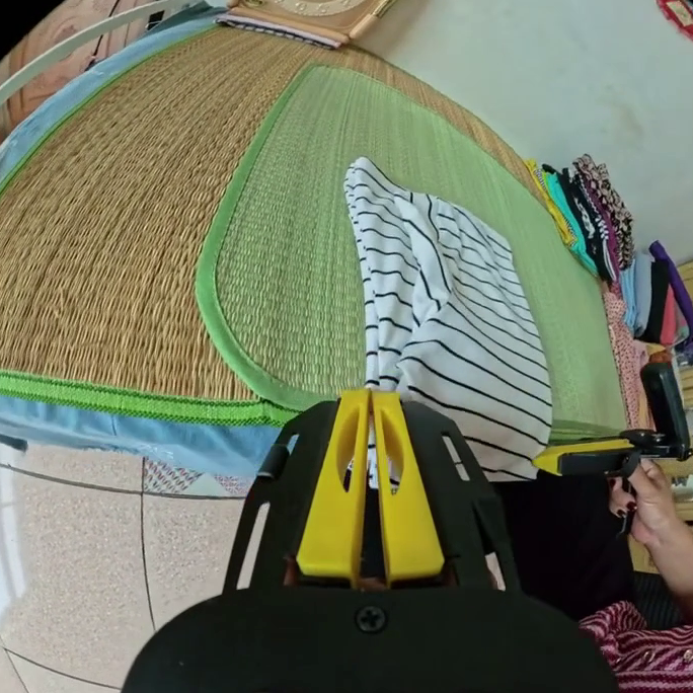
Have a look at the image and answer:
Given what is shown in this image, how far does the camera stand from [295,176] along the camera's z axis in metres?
0.285

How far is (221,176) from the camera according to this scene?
24.6 cm

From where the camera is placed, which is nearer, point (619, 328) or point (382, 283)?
point (382, 283)

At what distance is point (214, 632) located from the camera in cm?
3.4

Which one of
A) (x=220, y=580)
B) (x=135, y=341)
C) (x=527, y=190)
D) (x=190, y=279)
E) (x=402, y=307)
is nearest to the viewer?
(x=135, y=341)

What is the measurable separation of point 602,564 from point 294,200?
605mm

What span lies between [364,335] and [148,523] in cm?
68.0

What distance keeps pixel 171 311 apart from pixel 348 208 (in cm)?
21.0

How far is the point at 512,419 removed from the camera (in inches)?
9.55

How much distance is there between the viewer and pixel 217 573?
0.509m

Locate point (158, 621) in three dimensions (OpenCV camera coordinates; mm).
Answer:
(-499, 632, 391)

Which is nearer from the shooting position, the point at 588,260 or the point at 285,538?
the point at 285,538

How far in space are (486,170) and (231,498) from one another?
1.008 m

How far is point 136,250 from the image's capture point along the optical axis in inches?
7.26

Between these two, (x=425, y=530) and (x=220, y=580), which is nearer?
(x=425, y=530)

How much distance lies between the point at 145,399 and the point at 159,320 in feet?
0.180

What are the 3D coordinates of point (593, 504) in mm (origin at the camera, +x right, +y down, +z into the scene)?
(380, 223, 284)

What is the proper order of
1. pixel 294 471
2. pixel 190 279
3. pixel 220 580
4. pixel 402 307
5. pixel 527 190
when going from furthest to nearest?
pixel 527 190 → pixel 220 580 → pixel 402 307 → pixel 190 279 → pixel 294 471

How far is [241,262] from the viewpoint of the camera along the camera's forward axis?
8.58 inches

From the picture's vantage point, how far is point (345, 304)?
246mm

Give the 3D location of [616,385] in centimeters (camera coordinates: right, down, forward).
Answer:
(83.8, 7.7, 63.3)

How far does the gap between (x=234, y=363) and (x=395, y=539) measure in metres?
0.156

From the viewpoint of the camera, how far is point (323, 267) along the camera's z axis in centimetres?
25.3
